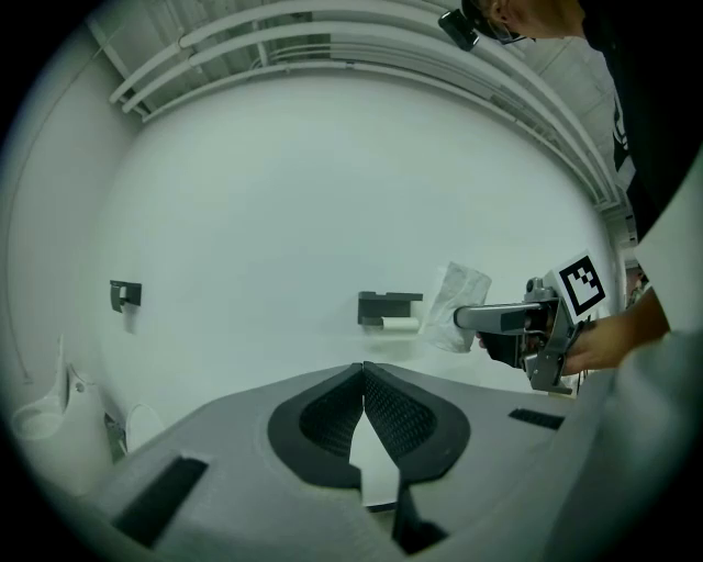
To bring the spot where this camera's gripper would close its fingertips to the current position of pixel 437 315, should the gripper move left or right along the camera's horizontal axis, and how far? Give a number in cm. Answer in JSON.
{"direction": "right", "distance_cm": 9.5}

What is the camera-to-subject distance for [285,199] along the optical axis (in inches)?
20.49

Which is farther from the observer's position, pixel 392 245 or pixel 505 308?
pixel 392 245

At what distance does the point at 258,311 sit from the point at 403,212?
0.585 m

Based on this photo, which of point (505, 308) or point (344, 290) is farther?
point (344, 290)

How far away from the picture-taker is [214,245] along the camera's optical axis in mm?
483

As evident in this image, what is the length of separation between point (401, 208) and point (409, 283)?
26.8cm

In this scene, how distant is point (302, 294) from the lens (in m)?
0.492

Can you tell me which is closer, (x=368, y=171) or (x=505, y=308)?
(x=505, y=308)

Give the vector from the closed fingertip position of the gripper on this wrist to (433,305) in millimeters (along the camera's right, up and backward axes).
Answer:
(89, 22, -81)

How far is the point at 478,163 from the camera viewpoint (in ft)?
2.003

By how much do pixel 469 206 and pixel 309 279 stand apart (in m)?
0.690

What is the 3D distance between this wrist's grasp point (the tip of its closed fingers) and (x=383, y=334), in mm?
415

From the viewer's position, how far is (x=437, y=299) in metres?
0.188

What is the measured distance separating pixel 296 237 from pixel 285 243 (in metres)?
0.040

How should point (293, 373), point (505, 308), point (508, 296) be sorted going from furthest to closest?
point (508, 296)
point (293, 373)
point (505, 308)

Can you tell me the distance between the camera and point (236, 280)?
1.570ft

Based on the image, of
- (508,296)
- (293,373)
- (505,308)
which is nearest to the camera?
(505,308)

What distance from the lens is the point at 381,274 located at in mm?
517

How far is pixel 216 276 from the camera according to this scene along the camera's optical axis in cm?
47.3

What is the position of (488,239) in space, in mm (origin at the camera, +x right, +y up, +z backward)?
(552, 167, -565)

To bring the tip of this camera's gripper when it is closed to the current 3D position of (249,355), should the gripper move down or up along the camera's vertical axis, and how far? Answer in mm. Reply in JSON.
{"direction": "down", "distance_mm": 188}

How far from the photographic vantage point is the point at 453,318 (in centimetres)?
18.3

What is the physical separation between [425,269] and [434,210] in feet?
0.771

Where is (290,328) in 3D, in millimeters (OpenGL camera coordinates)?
(-194, -148, -478)

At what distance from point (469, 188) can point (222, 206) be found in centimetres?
101.4

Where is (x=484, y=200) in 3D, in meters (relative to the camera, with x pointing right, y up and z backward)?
(0.585, 0.359, -0.586)
